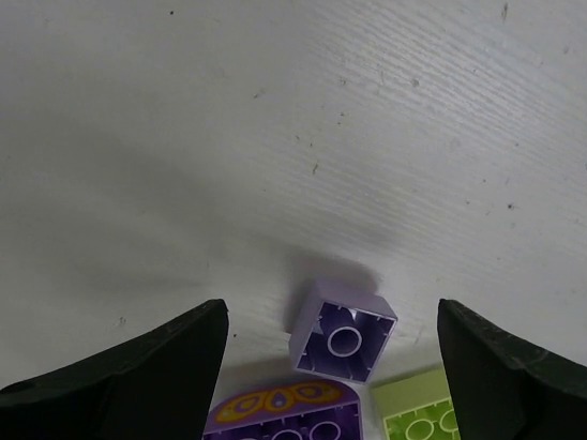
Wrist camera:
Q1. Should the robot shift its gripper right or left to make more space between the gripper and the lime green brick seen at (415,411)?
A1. left

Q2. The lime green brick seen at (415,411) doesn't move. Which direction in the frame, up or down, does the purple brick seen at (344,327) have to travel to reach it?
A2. down

